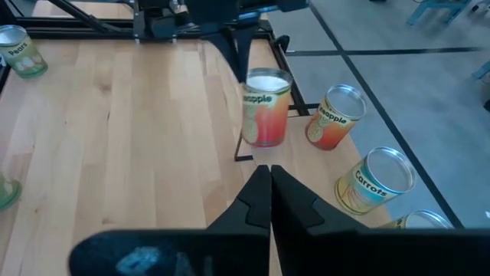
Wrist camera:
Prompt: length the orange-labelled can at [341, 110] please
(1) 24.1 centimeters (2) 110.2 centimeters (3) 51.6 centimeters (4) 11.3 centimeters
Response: 4

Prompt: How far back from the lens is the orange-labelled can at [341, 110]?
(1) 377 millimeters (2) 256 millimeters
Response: 1

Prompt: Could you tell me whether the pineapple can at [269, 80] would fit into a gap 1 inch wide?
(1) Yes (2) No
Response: 2

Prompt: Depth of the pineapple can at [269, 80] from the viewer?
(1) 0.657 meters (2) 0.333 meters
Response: 2

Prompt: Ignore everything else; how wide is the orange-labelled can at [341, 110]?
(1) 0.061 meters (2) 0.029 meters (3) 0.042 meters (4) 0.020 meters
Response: 1

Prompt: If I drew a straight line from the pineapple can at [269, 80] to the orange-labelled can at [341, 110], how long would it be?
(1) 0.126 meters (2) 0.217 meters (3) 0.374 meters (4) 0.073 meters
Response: 1

